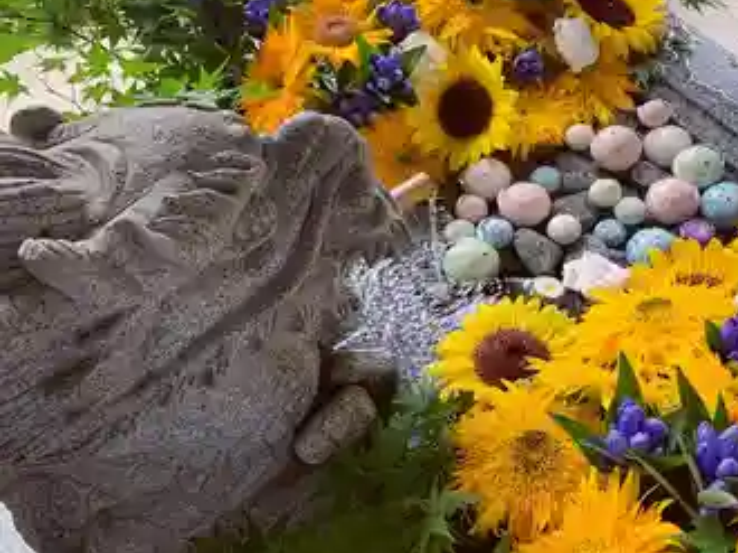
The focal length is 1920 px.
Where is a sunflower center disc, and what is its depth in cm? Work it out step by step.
Pixel: (506, 357)
Opposite edges: (475, 368), (546, 345)
Apparent span = sqrt((546 - 475)^2 + (368 - 345)^2) = 75 px
True span ≈ 5.0 cm
Distance = focal length * true span / apparent span = 1920 * 5.0 / 75 = 128.0 cm
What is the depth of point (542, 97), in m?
1.527
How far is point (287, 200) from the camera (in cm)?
108.6
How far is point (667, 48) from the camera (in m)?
1.599
